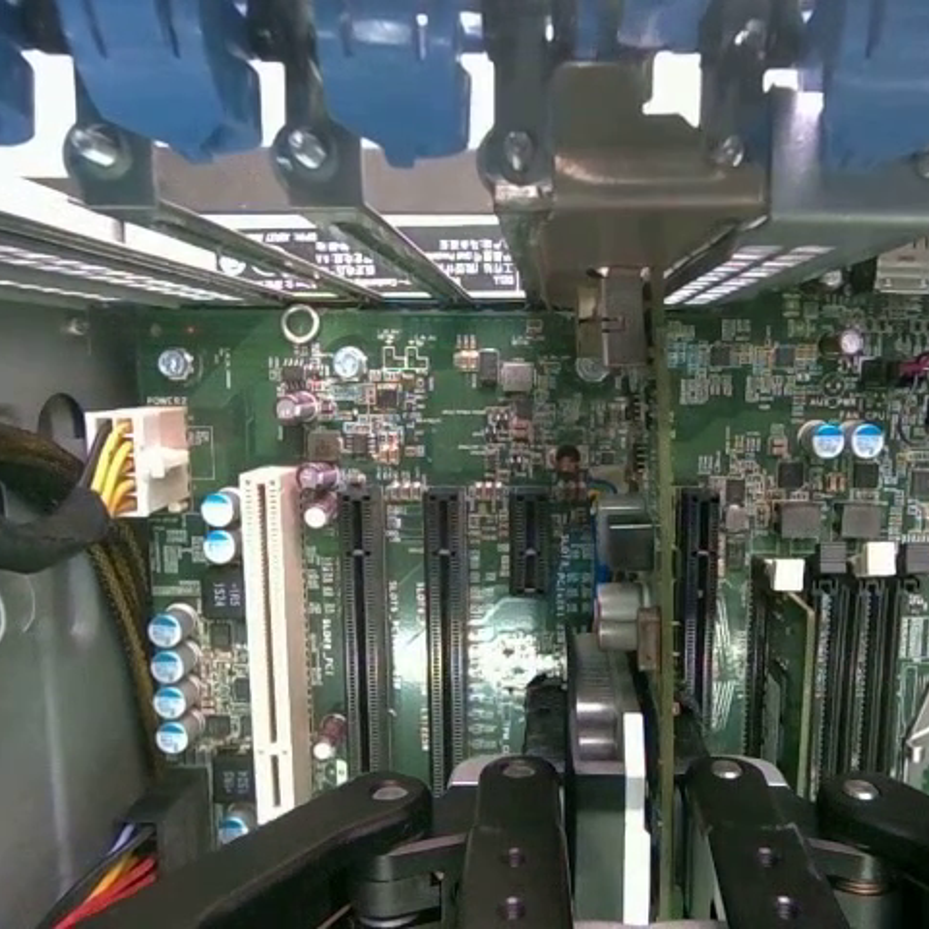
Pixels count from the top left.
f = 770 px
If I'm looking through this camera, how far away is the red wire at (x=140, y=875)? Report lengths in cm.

About 17.0 centimeters

